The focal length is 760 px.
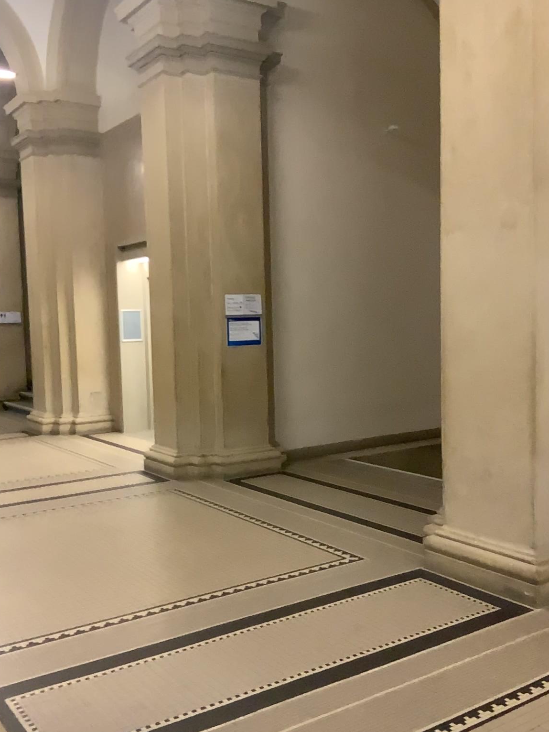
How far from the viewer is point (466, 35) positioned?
4.32 m

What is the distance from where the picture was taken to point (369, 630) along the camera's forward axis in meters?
3.74

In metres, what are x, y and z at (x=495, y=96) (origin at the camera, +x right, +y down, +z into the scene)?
(1.20, -1.47, 4.17)

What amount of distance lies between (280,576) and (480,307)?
76.7 inches

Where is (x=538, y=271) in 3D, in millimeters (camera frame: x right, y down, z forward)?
(1415, -505, 4106)

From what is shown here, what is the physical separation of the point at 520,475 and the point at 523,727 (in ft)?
5.36

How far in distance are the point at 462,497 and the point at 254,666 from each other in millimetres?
1762

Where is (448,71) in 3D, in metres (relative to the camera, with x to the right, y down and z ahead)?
(1.01, -1.70, 4.42)

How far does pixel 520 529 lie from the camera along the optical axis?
167 inches

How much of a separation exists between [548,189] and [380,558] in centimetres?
239

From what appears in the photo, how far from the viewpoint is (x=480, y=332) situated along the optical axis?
4340 millimetres

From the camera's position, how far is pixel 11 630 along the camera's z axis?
3.80 meters

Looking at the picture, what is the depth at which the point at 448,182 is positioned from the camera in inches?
176

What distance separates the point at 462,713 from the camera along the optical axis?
293 centimetres

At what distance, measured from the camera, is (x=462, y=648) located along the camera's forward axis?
350 centimetres

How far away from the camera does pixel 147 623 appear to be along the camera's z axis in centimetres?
388
